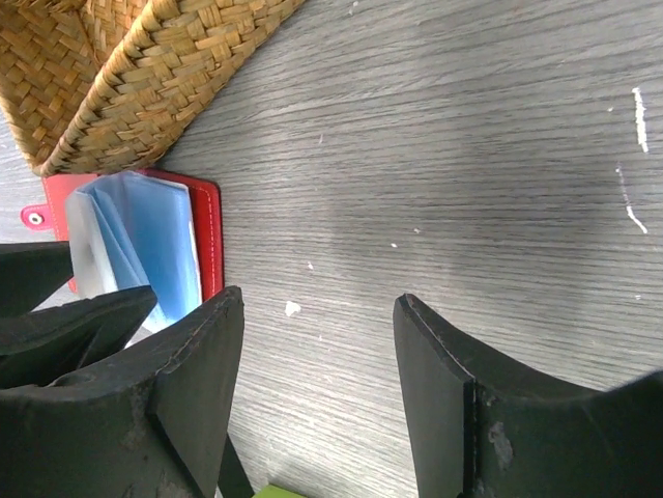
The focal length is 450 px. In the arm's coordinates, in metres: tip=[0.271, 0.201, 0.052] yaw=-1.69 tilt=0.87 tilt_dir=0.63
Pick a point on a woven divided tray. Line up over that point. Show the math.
Woven divided tray: at (109, 70)
Where the gripper would land: (381, 271)
Gap right in the image ≈ -0.066 m
Gap up in the image ≈ 0.074 m
Image right, in the arm's axes = (cos(yaw), sin(yaw)) = (cos(-1.69), sin(-1.69)) = (-0.119, -0.993)
Image up, in the arm's axes = (-sin(yaw), cos(yaw)) = (0.993, -0.119)
Move = gap right × image right + gap up × image up = -0.066 × (-0.119, -0.993) + 0.074 × (0.993, -0.119) = (0.081, 0.057) m
Goal = tip + move = (0.271, 0.201) + (0.081, 0.057) = (0.352, 0.258) m
Distance to move = √(0.081² + 0.057²) = 0.099 m
Lined up to begin with (within 0.02 m)? 0.099 ≥ 0.02, so no
